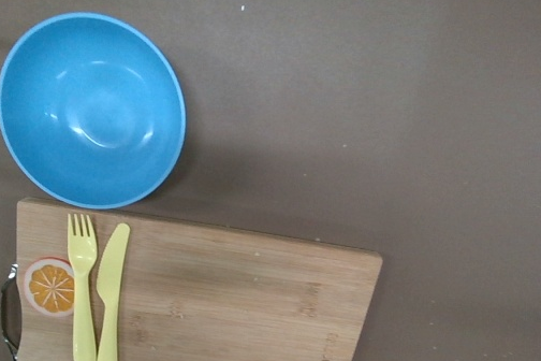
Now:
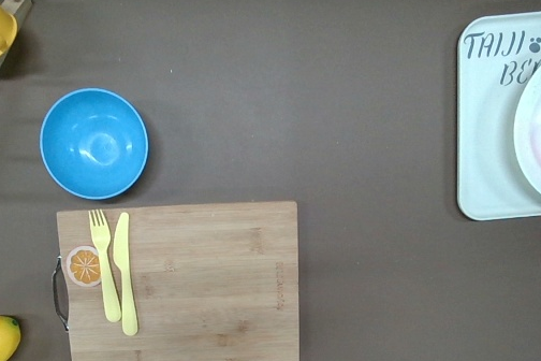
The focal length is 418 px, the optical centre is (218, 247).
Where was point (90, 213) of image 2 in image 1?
[71, 214]
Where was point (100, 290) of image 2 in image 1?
[70, 324]
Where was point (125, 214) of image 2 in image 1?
[124, 226]
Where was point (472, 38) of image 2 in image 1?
out of view
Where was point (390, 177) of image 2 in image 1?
[519, 246]
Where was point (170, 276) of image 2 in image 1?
[174, 323]
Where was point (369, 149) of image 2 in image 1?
[507, 202]
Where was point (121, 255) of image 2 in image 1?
[109, 283]
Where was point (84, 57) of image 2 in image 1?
out of view
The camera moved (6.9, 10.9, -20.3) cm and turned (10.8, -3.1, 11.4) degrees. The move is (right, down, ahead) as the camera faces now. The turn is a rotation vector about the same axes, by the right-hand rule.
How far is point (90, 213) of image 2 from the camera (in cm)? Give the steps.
In image 1: (71, 214)
Lens distortion: small
With the camera's turn undone = (71, 214) rotated by (-10.8, 3.1, -11.4) degrees = (99, 320)
Shift in y = 320 − 213 = 107 px
Pixels from centre = 320 − 247 = 73 px
Depth = (focal length × move down − pixels from centre × move ahead) / shift = (418 × 10.9 − 73 × (-20.3)) / 107 = (4556.2 − (-1481.9)) / 107 = 6038.1 / 107 = 56.4 cm
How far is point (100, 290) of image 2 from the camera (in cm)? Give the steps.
In image 1: (70, 324)
Lens distortion: small
With the camera's turn undone = (70, 324) rotated by (-10.8, 3.1, -11.4) degrees = (114, 434)
Shift in y = 434 − 290 = 144 px
Pixels from centre = 434 − 247 = 187 px
Depth = (focal length × move down − pixels from centre × move ahead) / shift = (418 × 10.9 − 187 × (-20.3)) / 144 = (4556.2 − (-3796.1)) / 144 = 8352.3 / 144 = 58.0 cm
